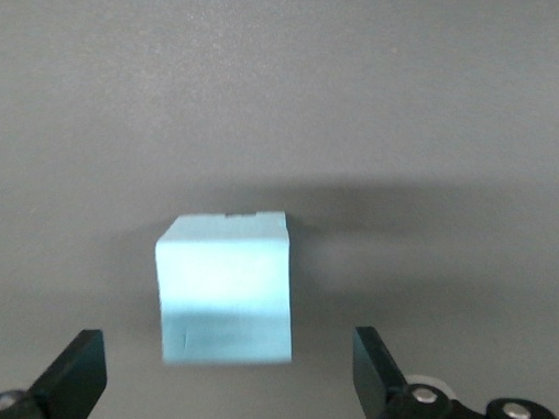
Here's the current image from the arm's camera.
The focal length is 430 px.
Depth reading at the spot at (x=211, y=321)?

19.2 cm

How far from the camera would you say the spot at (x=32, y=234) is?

24.1 cm

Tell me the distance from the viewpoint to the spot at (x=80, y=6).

21.9 cm

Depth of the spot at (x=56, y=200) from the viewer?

23.8 cm

